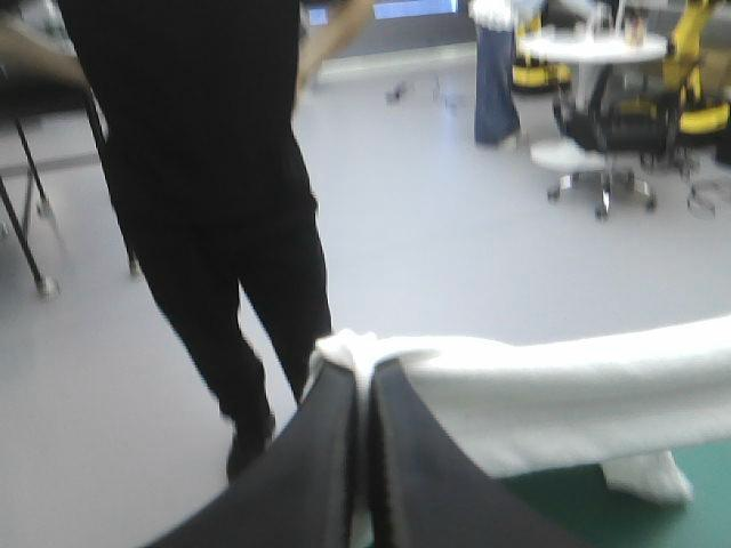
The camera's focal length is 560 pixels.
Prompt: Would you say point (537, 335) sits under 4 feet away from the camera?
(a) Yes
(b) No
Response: (b) No

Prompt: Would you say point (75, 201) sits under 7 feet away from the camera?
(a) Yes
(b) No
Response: (b) No

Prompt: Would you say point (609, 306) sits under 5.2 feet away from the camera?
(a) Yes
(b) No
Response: (b) No

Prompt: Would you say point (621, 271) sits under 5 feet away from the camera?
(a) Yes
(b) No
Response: (b) No

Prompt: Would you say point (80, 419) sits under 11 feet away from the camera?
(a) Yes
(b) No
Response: (a) Yes

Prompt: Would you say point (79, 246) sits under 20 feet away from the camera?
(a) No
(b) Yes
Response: (b) Yes

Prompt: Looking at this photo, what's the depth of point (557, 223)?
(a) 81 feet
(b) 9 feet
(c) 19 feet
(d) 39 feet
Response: (b) 9 feet

